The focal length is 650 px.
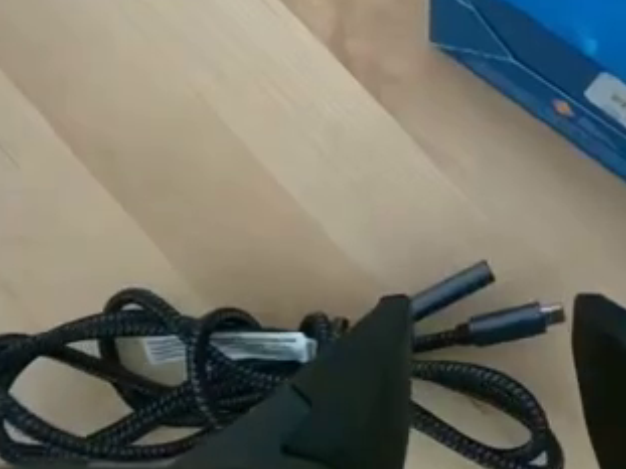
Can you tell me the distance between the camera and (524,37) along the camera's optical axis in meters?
0.181

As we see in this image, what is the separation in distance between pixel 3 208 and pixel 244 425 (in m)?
0.217

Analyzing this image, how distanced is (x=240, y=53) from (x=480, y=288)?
0.122m

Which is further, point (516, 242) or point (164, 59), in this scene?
point (164, 59)

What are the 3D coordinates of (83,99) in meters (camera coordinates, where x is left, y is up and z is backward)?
(0.081, 0.049, -0.254)

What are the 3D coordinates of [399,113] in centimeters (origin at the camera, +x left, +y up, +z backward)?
(-3.2, 4.4, -23.3)

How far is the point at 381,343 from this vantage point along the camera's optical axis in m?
0.082

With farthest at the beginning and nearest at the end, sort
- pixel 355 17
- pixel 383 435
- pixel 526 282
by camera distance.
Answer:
pixel 355 17, pixel 526 282, pixel 383 435

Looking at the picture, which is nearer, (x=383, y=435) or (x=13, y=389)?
(x=383, y=435)

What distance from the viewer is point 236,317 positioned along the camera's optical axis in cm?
21.5

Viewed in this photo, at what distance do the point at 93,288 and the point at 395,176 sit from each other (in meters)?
0.112

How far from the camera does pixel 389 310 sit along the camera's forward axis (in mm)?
93

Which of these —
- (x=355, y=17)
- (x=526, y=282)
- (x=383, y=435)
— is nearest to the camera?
(x=383, y=435)

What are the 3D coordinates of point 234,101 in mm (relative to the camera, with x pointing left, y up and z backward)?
(27, 48, -244)

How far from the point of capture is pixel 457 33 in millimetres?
209

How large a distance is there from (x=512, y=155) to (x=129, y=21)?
0.493 feet

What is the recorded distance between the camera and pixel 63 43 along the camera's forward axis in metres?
0.259

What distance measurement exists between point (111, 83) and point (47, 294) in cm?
7.9

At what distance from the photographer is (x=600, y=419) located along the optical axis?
0.285 ft

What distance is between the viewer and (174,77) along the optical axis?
0.249m

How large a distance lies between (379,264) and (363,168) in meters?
0.035

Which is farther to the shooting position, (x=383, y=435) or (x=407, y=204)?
(x=407, y=204)

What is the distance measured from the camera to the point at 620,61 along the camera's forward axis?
162mm
